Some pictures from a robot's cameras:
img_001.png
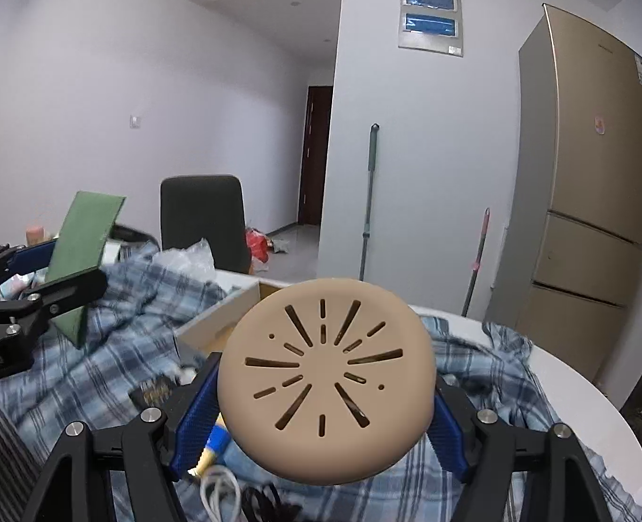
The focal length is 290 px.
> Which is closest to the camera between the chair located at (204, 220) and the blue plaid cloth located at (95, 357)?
The blue plaid cloth.
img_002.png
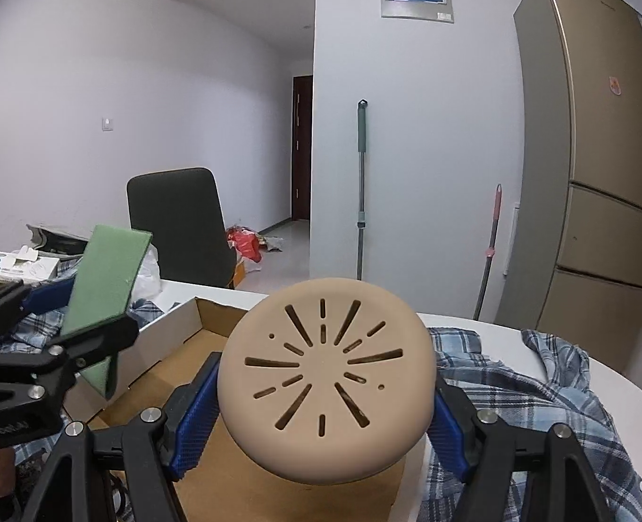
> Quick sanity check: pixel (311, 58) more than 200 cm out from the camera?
Yes.
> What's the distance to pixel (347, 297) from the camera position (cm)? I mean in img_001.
Approx. 11.0 cm.
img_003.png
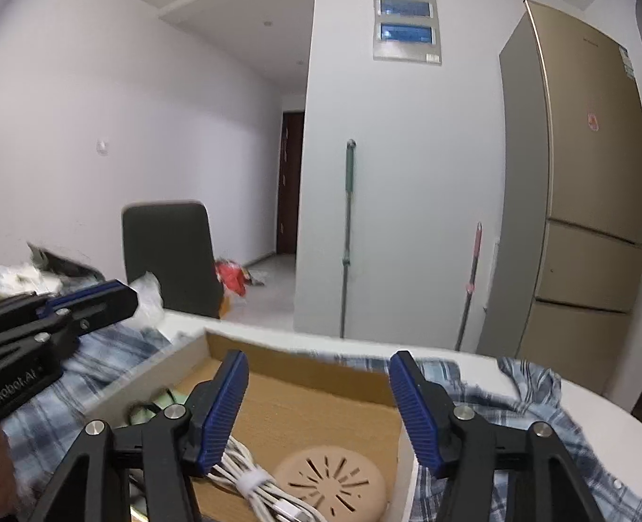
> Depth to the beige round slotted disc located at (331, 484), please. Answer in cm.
Approx. 15.5 cm.
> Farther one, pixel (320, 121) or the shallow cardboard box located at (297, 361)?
Pixel (320, 121).
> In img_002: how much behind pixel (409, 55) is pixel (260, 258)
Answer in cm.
Approx. 157.6 cm.
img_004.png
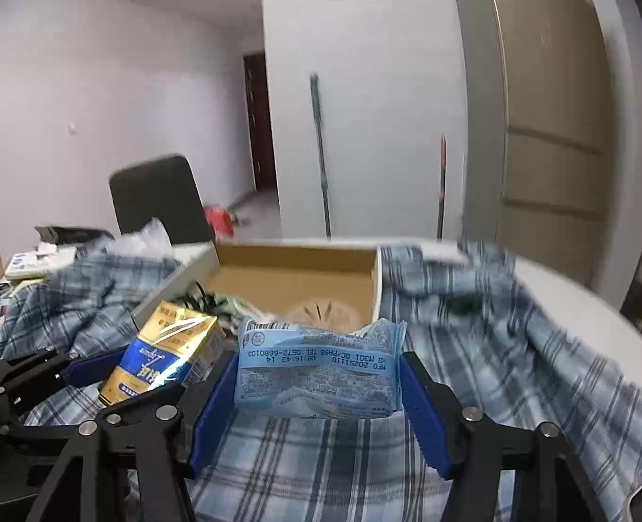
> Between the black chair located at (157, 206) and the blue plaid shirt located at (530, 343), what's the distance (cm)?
Approx. 118.7 cm.
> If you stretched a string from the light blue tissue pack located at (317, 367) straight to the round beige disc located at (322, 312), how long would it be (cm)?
Approx. 18.4 cm.
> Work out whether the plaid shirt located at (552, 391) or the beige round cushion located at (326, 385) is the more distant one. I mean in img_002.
The plaid shirt.
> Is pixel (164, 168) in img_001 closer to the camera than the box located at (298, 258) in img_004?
No.
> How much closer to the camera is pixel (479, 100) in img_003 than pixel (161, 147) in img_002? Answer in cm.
75.4 cm.
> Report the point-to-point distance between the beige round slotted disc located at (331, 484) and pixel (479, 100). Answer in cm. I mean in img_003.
Approx. 146.7 cm.
